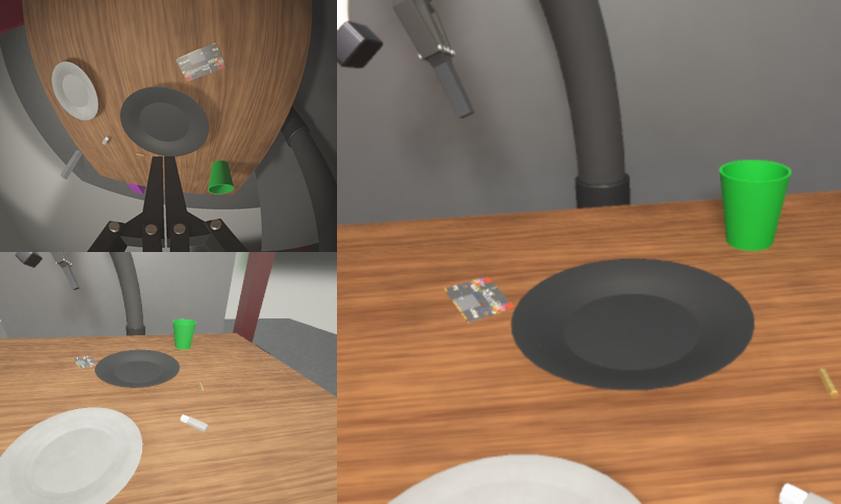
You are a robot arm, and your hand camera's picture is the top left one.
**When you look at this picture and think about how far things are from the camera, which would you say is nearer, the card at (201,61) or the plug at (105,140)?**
The card

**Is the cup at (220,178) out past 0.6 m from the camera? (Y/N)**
N

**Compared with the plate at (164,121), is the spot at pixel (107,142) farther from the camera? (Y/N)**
Y

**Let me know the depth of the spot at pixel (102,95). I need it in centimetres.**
33.4 cm

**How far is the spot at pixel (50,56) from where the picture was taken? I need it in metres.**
0.261 m

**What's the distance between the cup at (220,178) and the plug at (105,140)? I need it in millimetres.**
412 mm

